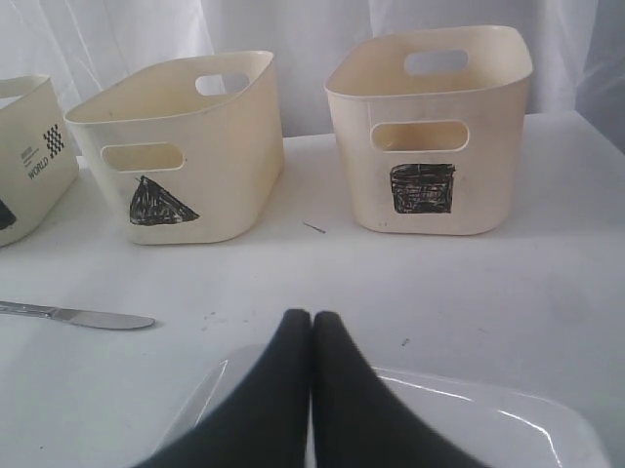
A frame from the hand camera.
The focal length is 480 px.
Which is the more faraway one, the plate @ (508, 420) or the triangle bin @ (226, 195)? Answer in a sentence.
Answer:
Of the plate @ (508, 420) and the triangle bin @ (226, 195), the more remote from the camera is the triangle bin.
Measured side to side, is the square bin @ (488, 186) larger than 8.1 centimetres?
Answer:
Yes
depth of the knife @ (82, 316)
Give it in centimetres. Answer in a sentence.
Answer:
Measured from the camera, the knife @ (82, 316) is 48.6 centimetres away.
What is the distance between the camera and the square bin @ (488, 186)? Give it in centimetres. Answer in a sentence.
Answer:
The distance from the camera to the square bin @ (488, 186) is 45.2 centimetres.
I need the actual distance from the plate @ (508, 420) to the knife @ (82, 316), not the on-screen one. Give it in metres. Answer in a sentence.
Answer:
A straight line from the plate @ (508, 420) to the knife @ (82, 316) would be 0.397 metres long.
